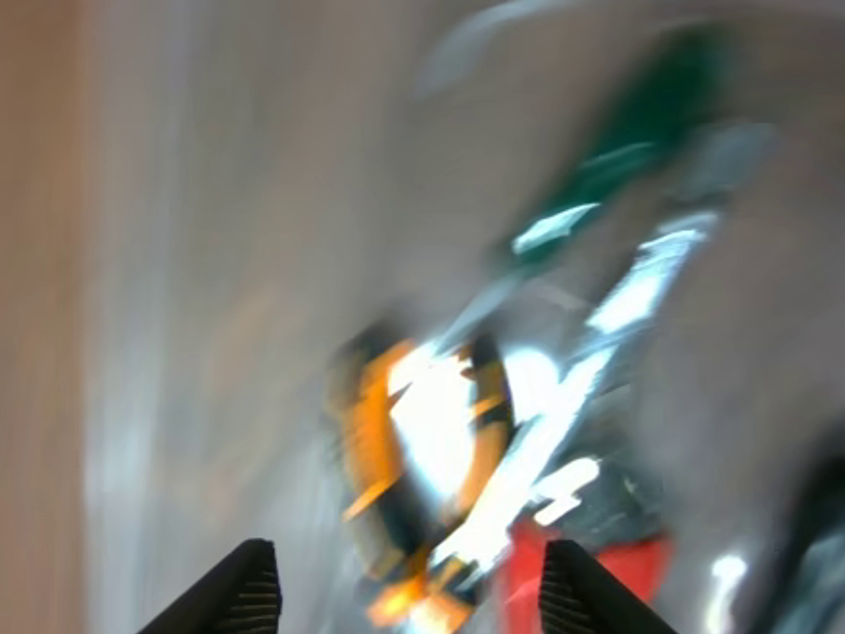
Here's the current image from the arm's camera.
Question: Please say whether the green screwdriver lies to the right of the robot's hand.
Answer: yes

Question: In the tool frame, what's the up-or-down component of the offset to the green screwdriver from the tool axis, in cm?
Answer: 5.8 cm up

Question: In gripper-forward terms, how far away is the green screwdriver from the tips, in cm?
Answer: 9.7 cm

